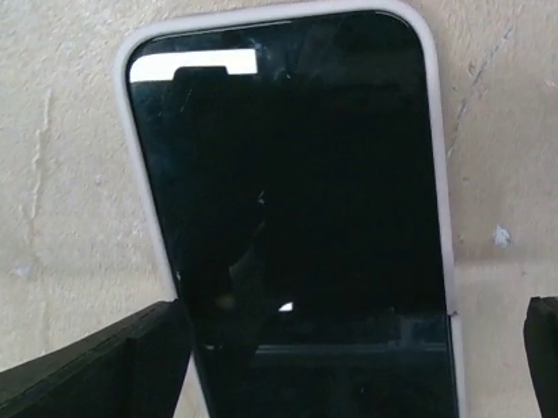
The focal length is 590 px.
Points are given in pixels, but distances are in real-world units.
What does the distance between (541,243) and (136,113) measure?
112 millimetres

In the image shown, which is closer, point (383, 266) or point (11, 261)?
point (383, 266)

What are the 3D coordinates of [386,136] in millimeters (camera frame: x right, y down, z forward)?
(26, -17, 138)

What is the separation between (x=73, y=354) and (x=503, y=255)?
0.11 metres

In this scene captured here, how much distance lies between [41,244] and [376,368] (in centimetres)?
9.8

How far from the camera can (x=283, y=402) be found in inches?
6.59

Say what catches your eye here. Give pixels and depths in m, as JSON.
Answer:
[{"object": "cream phone case", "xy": [437, 152], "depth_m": 0.139}, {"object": "black-screened phone", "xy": [296, 221], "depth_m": 0.148}]

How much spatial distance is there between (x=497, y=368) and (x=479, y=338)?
1.3 centimetres

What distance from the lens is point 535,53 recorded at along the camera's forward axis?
13.7cm

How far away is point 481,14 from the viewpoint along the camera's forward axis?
0.443 feet

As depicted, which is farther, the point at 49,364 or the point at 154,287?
the point at 154,287

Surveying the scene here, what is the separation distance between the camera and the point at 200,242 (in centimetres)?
15.4

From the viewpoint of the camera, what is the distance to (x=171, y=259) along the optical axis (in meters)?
0.16

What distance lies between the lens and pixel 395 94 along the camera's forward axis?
0.13 meters

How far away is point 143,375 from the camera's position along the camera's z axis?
0.13 metres

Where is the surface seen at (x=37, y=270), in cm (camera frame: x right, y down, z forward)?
(-6.6, 1.7, 17.8)

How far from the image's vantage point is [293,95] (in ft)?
0.45

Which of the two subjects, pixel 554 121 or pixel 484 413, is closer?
pixel 554 121
